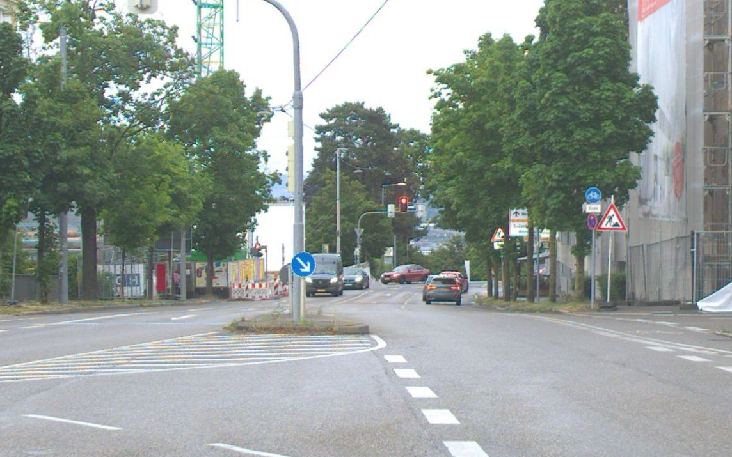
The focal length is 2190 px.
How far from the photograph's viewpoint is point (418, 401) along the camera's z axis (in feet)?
65.6

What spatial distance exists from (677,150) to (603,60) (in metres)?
8.87

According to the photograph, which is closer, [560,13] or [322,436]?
[322,436]

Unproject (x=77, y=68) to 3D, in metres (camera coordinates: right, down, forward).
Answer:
(-9.11, -5.02, 69.15)

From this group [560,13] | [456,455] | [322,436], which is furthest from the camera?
[560,13]

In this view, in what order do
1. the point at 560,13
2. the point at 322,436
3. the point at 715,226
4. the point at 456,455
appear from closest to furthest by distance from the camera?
the point at 456,455, the point at 322,436, the point at 715,226, the point at 560,13

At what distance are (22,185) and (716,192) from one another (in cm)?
1923

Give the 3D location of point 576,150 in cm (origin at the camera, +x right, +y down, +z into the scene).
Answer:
(587, -217, 6142)

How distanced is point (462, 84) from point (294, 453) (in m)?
63.7

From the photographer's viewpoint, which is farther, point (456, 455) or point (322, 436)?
point (322, 436)

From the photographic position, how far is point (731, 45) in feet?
202

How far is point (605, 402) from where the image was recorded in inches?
792

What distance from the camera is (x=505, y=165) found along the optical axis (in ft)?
254

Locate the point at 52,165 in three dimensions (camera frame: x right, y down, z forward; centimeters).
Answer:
(-888, -176, 6199)

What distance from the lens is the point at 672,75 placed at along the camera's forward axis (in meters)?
68.8

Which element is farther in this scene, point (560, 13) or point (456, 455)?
point (560, 13)

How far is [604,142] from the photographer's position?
5927cm

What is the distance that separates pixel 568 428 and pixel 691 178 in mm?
47369

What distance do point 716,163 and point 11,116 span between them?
64.4 ft

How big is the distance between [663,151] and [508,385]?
160 feet

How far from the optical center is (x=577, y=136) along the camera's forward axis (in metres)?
59.5

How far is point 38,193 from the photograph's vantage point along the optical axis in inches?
2406

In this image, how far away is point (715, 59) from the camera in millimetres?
60230
